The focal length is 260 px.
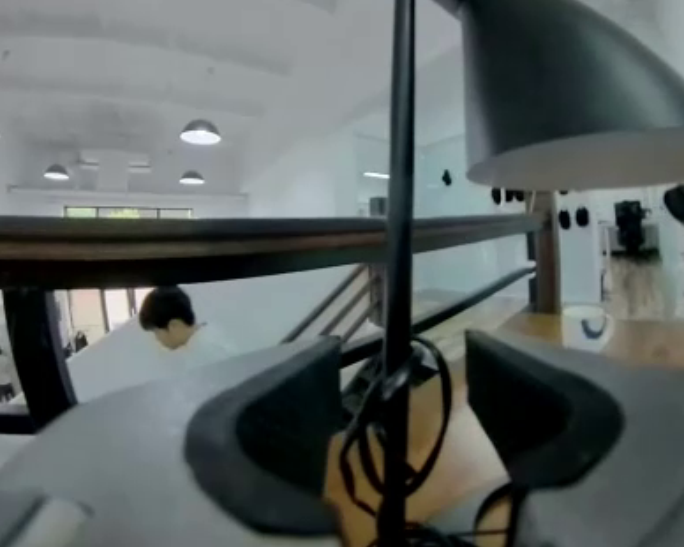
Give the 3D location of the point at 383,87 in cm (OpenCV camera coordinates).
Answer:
(33.4, -171.6, 204.7)

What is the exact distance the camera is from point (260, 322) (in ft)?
6.595

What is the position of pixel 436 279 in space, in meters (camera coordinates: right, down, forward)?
(1.540, 0.141, 4.255)

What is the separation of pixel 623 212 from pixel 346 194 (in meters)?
4.325

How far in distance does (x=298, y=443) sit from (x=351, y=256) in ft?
1.177

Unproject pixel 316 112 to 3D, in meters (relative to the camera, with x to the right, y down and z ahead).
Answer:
(-0.412, -2.099, 3.117)

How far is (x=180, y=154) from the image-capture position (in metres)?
5.566

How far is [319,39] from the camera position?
9.185 feet

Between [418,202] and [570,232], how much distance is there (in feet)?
8.199

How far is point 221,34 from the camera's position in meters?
2.615

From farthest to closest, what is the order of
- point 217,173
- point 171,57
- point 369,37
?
1. point 217,173
2. point 171,57
3. point 369,37

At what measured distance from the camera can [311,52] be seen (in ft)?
9.906

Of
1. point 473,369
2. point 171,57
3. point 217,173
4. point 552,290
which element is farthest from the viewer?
point 217,173

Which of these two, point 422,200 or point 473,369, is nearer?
point 473,369

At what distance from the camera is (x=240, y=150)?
19.102 ft

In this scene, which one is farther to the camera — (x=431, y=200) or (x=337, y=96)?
(x=431, y=200)

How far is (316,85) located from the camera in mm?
3025

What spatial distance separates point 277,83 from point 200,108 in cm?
159.5

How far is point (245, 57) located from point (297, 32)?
91.7 cm

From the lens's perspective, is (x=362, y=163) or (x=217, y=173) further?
(x=217, y=173)

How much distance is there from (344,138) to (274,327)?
2661 millimetres

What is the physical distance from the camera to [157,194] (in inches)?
237.44

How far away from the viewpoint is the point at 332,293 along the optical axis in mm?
2301
